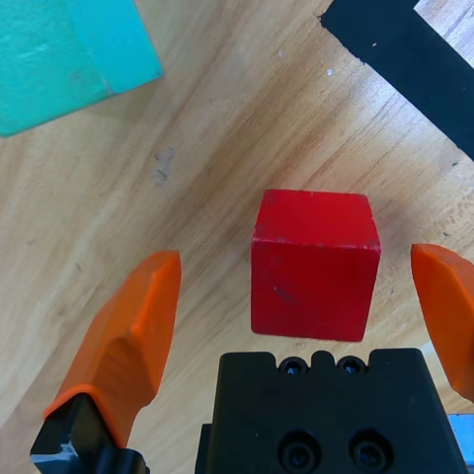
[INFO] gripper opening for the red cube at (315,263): 3.9 centimetres.
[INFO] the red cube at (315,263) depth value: 12.1 centimetres.
